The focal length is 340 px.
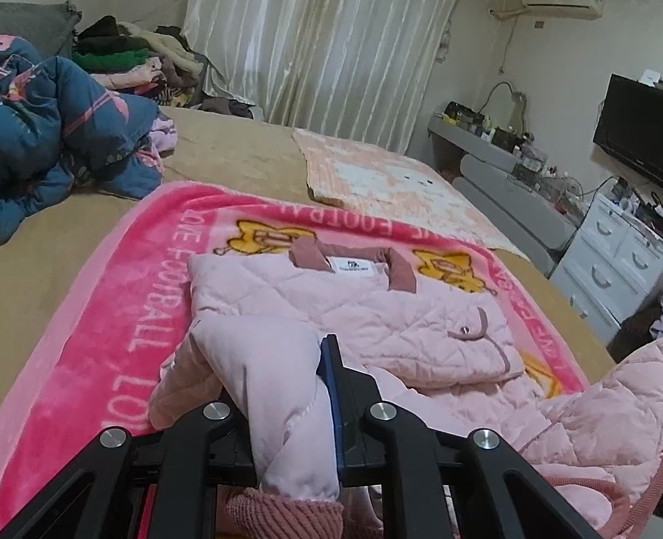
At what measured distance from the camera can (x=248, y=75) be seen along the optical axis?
2.341 metres

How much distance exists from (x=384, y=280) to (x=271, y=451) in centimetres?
54.9

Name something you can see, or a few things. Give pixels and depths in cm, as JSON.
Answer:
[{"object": "bright pink fleece cartoon blanket", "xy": [96, 334], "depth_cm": 35.2}]

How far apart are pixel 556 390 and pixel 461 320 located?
266mm

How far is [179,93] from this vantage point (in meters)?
1.923

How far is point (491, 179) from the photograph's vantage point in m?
2.077

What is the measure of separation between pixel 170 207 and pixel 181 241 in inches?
4.30

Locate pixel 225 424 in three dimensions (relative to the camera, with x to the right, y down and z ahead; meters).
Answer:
(-0.025, 0.039, 0.074)

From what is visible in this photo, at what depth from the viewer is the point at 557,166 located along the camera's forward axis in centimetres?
190.9

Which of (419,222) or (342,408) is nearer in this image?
(342,408)

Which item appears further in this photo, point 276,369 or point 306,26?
point 306,26

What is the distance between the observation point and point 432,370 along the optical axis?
394 millimetres

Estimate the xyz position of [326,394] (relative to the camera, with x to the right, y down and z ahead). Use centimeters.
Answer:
(-0.1, 3.4, 8.7)

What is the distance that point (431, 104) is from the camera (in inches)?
108.79

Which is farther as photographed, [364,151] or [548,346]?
[364,151]

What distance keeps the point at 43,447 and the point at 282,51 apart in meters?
2.754

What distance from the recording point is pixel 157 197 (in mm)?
618

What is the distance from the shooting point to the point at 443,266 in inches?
30.26
